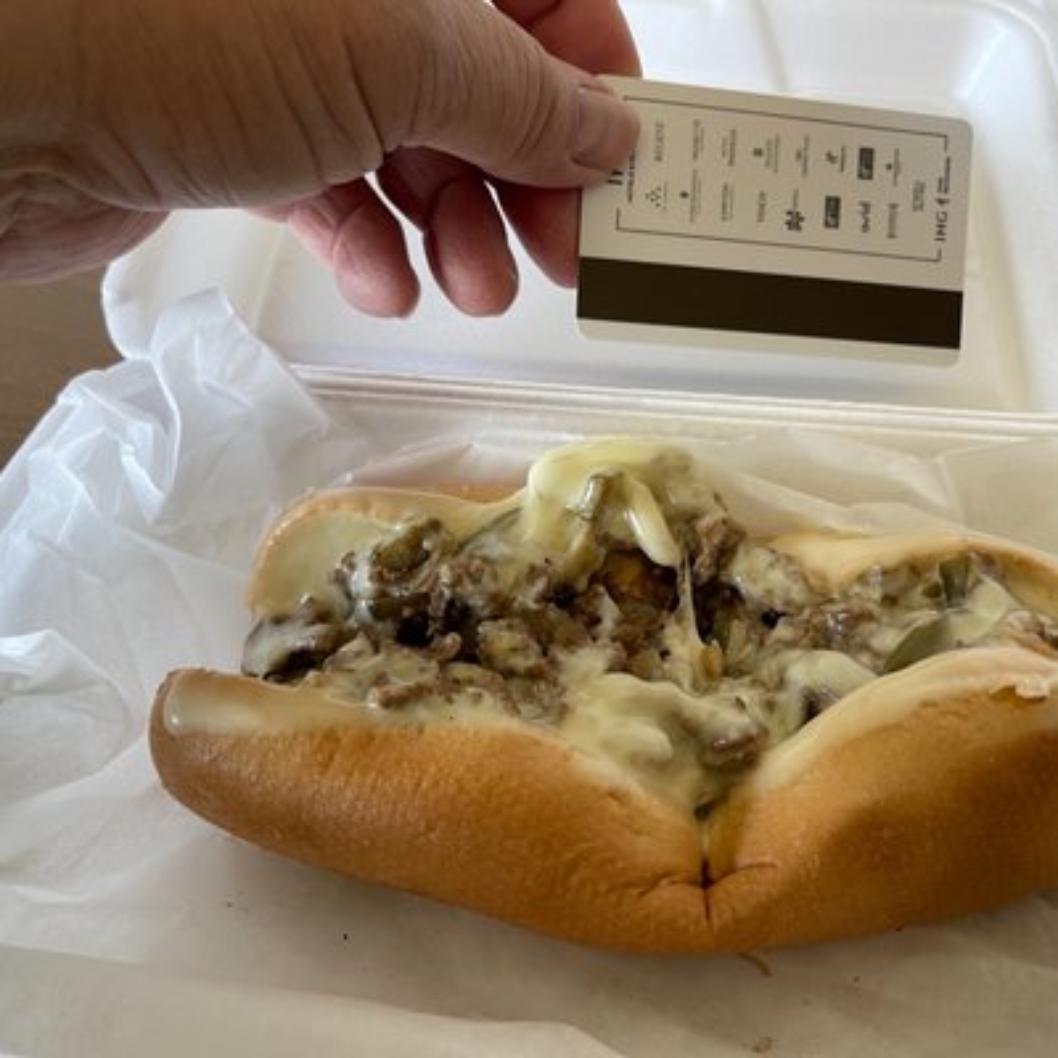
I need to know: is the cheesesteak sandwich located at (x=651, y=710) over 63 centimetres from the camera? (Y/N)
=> N
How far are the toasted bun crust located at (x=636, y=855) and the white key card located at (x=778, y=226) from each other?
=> around 15 centimetres
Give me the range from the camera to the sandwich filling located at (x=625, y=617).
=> around 45 centimetres
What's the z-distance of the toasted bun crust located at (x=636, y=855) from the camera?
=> around 42 centimetres
